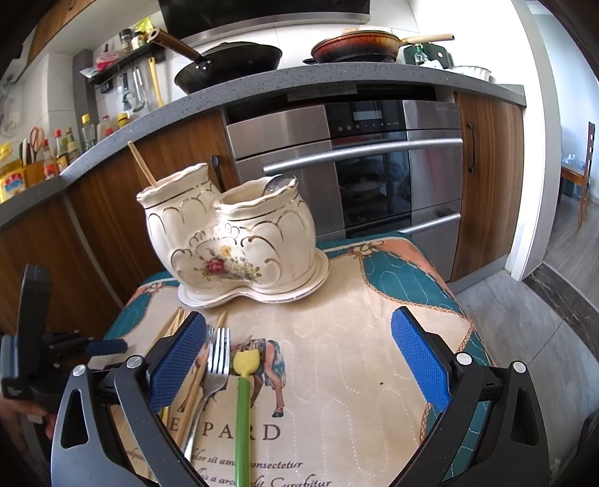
Work out how far the surface at [301, 290] is from the surface at [167, 400].
A: 80 mm B: 165 mm
B
The surface at [404, 96] closer than the surface at [249, 220]?
A: No B: Yes
A
Which is further into the scene, the surface at [167, 400] or the surface at [367, 379]?
A: the surface at [167, 400] B: the surface at [367, 379]
B
